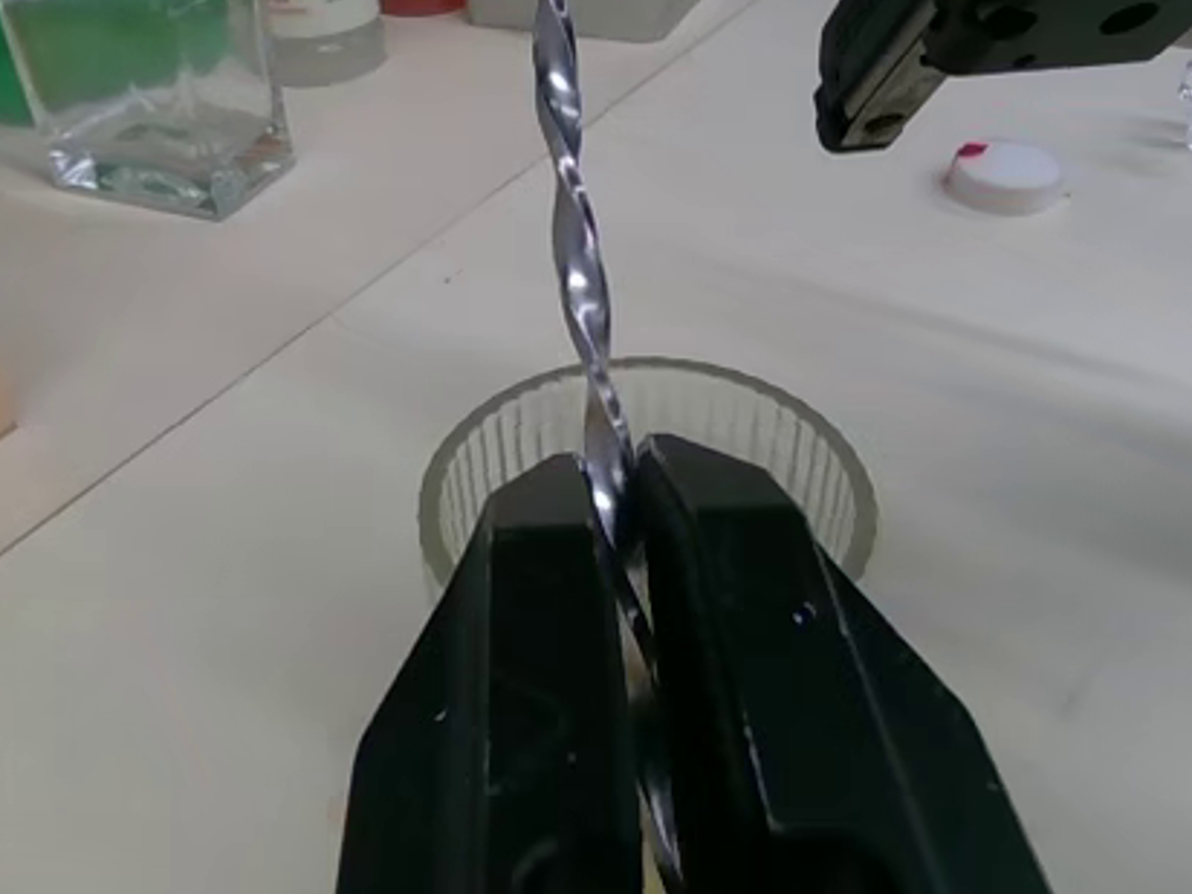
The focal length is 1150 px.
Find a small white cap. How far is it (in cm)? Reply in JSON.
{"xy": [996, 177], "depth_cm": 40.1}
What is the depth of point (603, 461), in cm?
9.1
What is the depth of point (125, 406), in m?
0.350
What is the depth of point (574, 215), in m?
0.100
